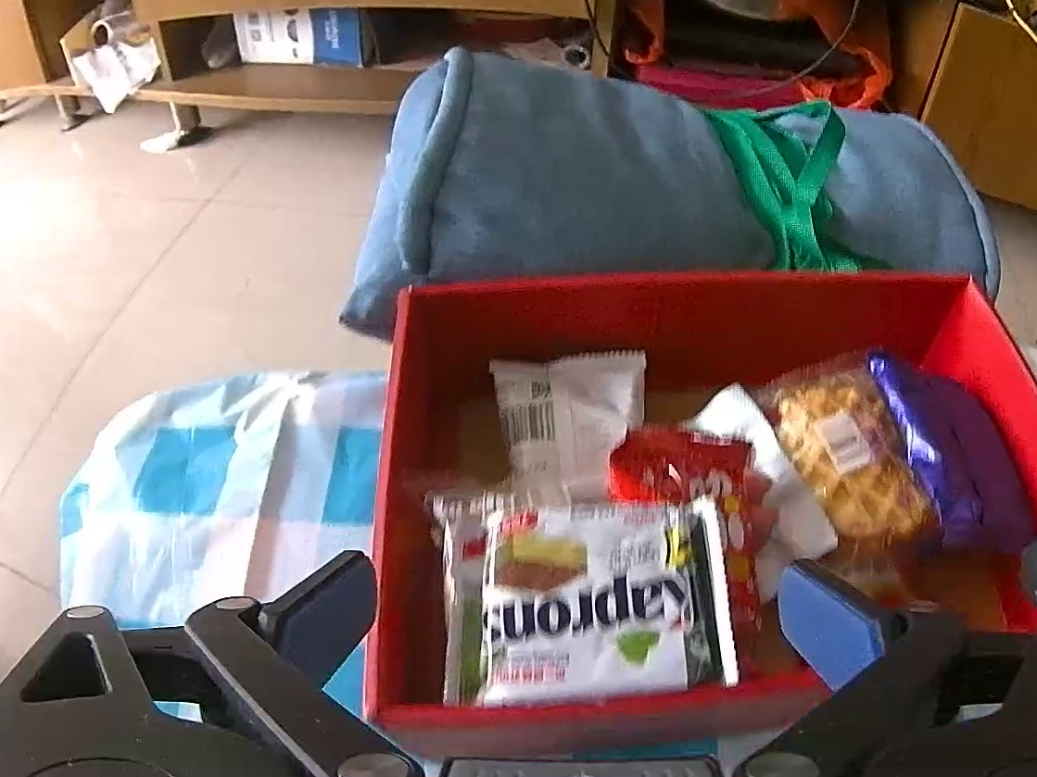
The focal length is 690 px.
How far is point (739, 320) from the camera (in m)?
0.317
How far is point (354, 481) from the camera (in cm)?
31.0
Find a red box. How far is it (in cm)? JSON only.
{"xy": [704, 332], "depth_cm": 31.9}
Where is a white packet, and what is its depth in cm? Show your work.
Location: (565, 411)
Endpoints: (503, 434), (641, 423)
Size in the image = sqrt((641 - 503)^2 + (434 - 423)^2) = 138 px
True size ≈ 6.0 cm
Distance from the camera = focal length * true size / size in the image = 690 * 6.0 / 138 = 30.0 cm
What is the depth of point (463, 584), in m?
0.204
